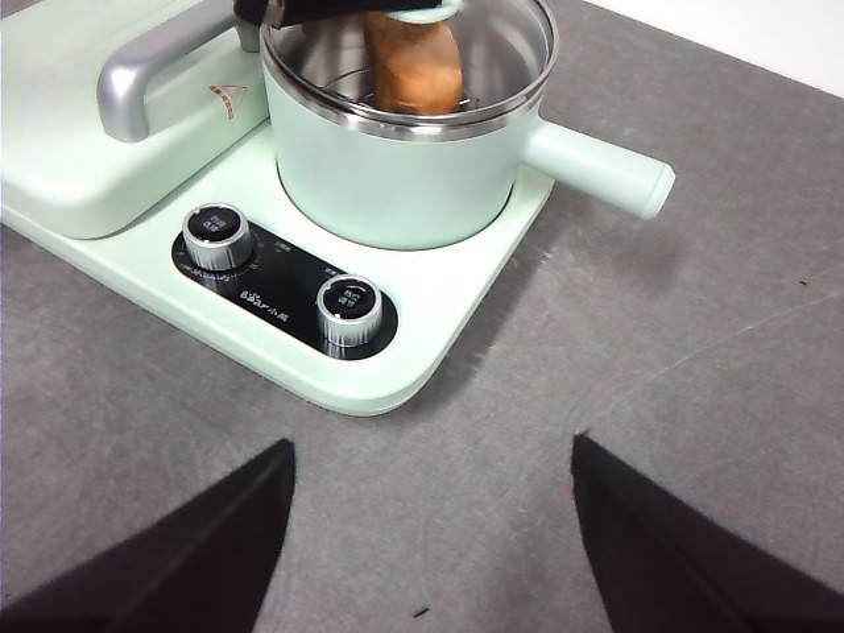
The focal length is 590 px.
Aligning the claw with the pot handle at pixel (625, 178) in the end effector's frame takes 101 mm to the right and 25 mm up.
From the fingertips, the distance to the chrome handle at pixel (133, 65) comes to 282 mm.
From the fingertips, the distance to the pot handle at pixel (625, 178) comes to 238 mm.
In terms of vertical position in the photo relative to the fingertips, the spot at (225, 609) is further down.
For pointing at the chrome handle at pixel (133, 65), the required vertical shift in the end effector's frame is up.
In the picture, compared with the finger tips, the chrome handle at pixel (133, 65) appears higher.
